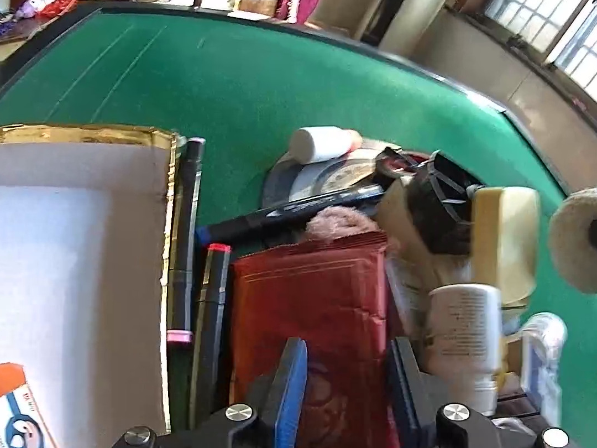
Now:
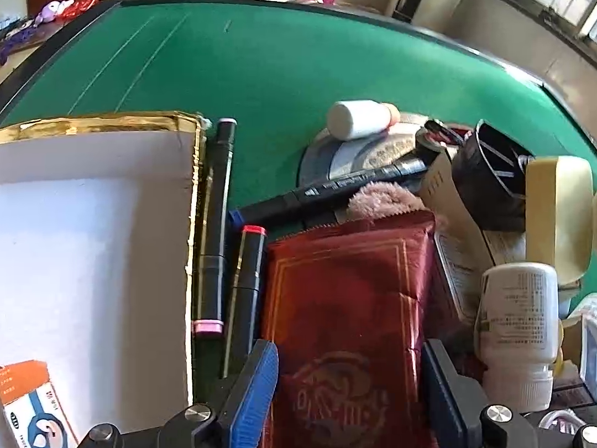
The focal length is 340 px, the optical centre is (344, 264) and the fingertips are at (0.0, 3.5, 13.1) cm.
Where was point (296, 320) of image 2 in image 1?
[260, 332]
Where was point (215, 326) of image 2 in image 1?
[184, 336]
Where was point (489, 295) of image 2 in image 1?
[434, 312]
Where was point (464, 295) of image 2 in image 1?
[412, 311]
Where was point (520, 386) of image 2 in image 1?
[463, 394]
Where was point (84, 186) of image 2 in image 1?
[60, 193]
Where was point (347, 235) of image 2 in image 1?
[306, 254]
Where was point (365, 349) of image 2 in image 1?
[323, 358]
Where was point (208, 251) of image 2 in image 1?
[177, 266]
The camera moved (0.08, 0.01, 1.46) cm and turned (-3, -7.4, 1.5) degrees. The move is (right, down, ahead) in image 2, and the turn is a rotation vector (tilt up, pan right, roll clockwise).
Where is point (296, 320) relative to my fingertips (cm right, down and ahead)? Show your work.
In image 1: (260, 332)
Lens distortion: too large to triangulate
Depth ≈ 12.4 cm
Right of the camera = (x - centre x) · depth / focal length = (296 - 344) · 12.4 / 340 = -1.8 cm
Down from the camera = (y - centre y) · depth / focal length = (320 - 264) · 12.4 / 340 = 2.0 cm
From the fingertips = (right, down, depth) - fingertips = (-1.8, 2.0, 12.4) - (0.0, 3.5, 13.1) = (-1.8, -1.5, -0.7) cm
Between the fingers? maybe
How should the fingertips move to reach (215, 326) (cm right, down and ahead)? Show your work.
In image 1: (184, 336)
Lens distortion: too large to triangulate
Depth ≈ 14.4 cm
Right of the camera ≈ -5.8 cm
Down from the camera ≈ 2.8 cm
From the fingertips = (right, down, depth) - fingertips = (-5.8, 2.8, 14.4) - (0.0, 3.5, 13.1) = (-5.8, -0.7, 1.3) cm
Between the fingers? no
